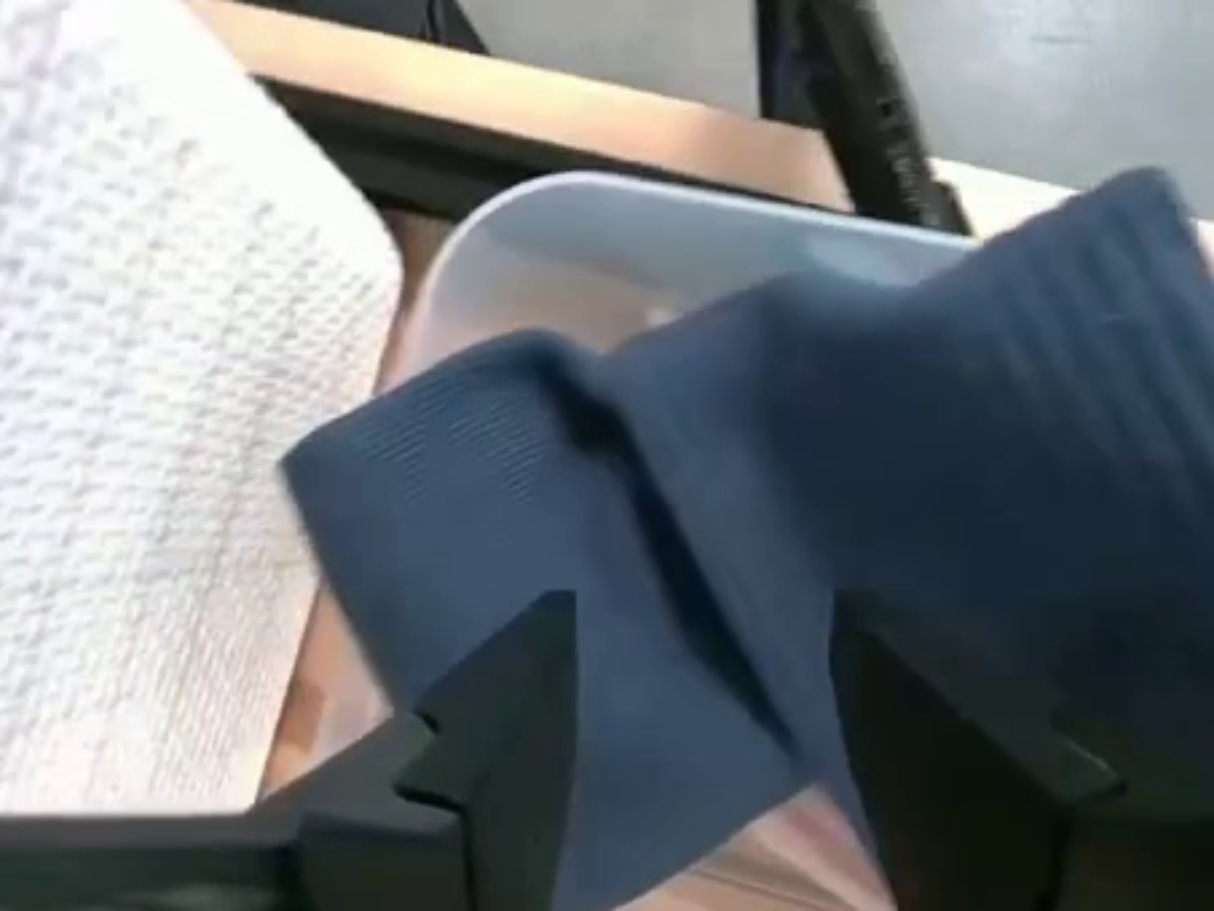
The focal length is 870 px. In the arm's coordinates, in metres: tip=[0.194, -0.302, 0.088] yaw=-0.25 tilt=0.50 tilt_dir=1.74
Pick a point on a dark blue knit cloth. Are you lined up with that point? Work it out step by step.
Dark blue knit cloth: pixel (990, 499)
Spot straight below the gripper: (739, 606)
Gap right in the picture ~ 0.034 m
Gap up in the picture ~ 0.016 m
Picture right, in the arm's axes = (cos(yaw), sin(yaw)) = (cos(-0.25), sin(-0.25)) = (0.969, -0.247)
Picture up, in the arm's axes = (-sin(yaw), cos(yaw)) = (0.247, 0.969)
Move = gap right * picture right + gap up * picture up = 0.034 * (0.969, -0.247) + 0.016 * (0.247, 0.969) = (0.037, 0.007) m
Goal = tip + move = (0.194, -0.302) + (0.037, 0.007) = (0.231, -0.295) m
Distance to move = sqrt(0.037**2 + 0.007**2) = 0.038 m
Lined up (within 0.02 m)? 0.038 >= 0.02, so no
